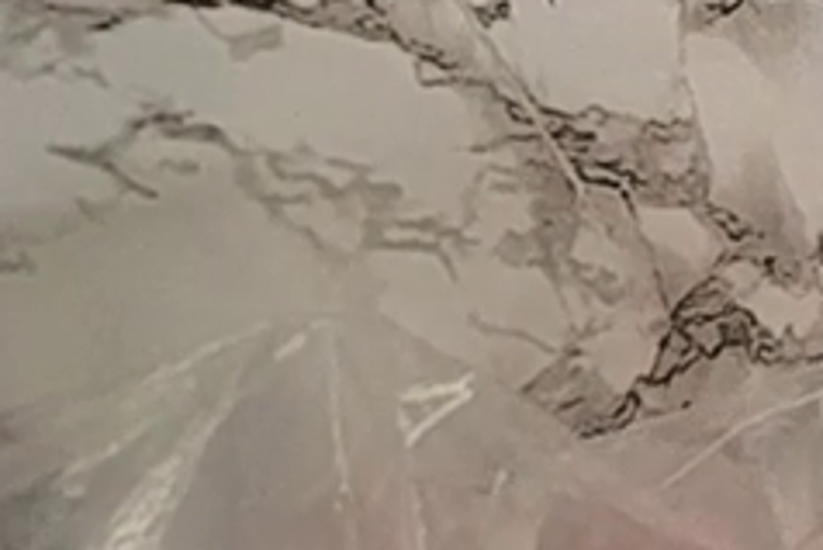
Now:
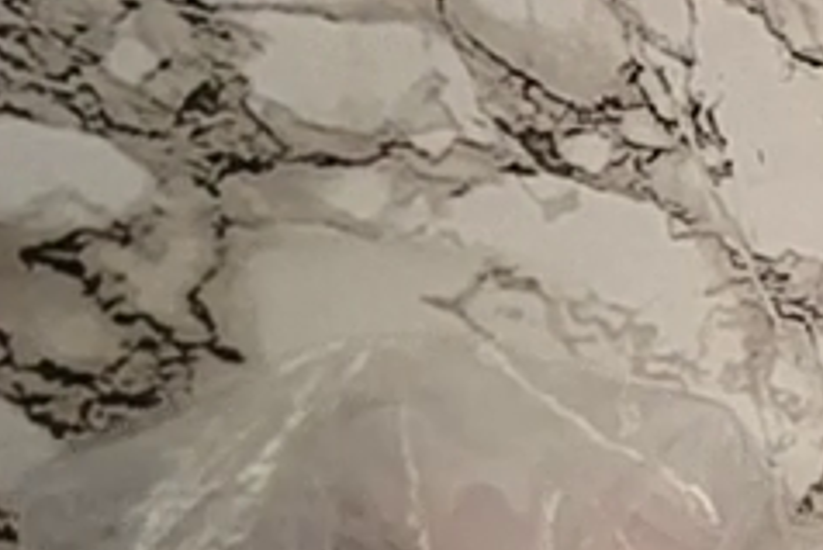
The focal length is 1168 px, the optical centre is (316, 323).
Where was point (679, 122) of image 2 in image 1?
out of view
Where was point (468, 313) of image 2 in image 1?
[118, 166]
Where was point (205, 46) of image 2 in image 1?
out of view
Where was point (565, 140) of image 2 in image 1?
out of view
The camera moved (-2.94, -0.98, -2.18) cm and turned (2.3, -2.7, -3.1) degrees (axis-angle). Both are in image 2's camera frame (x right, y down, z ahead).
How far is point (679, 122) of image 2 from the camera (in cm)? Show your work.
In image 1: out of view, so can't triangulate
Depth ≈ 16.2 cm
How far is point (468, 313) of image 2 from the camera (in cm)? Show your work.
In image 1: (118, 166)
Lens distortion: small
With the camera's turn undone = (118, 166) rotated by (-2.3, 2.7, 3.1) degrees = (182, 206)
Disparity in x = 182 - 468 = -286 px
Pixels from centre = 182 - 316 = -134 px
Depth = (focal length * move right - pixels from centre * move ahead) / disparity = (1168 * (-2.94) - (-134) * (-2.18)) / (-286) = (-3433.92 - 292.12) / (-286) = -3726.04 / (-286) = 13.0 cm
